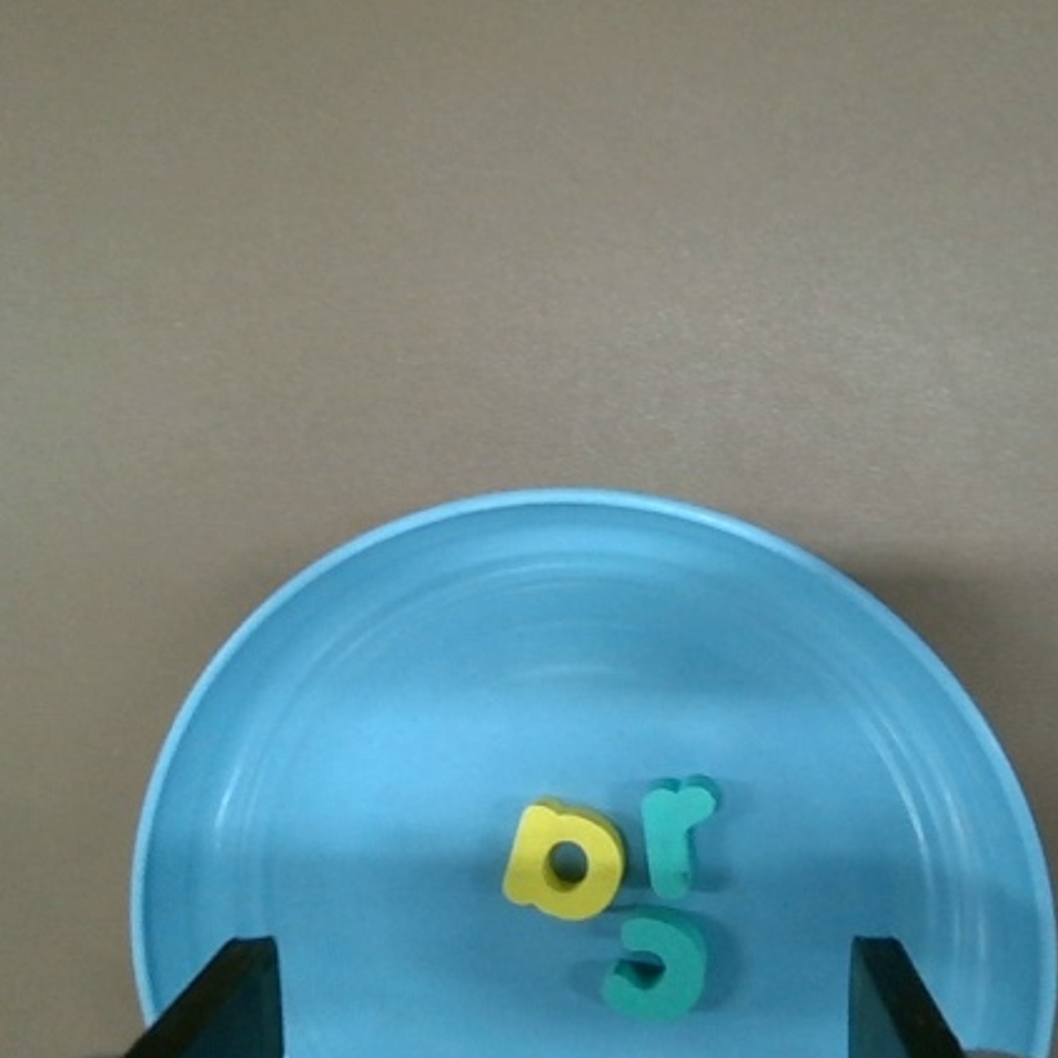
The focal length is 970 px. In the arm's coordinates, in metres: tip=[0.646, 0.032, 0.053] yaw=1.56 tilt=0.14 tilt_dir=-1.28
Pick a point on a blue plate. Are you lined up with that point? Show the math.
Blue plate: pixel (580, 645)
Spot straight below the gripper: (613, 841)
Error right in the picture ≈ -0.007 m
Error up in the picture ≈ 0.043 m
Picture right, in the arm's axes = (cos(yaw), sin(yaw)) = (cos(1.56), sin(1.56)) = (0.011, 1.000)
Picture up, in the arm's axes = (-sin(yaw), cos(yaw)) = (-1.000, 0.011)
Move = error right × picture right + error up × picture up = -0.007 × (0.011, 1.000) + 0.043 × (-1.000, 0.011) = (-0.043, -0.007) m
Goal = tip + move = (0.646, 0.032) + (-0.043, -0.007) = (0.603, 0.025) m
Length of the move = √((-0.043)² + (-0.007)²) = 0.044 m
Lined up (within 0.02 m)? 0.044 ≥ 0.02, so no
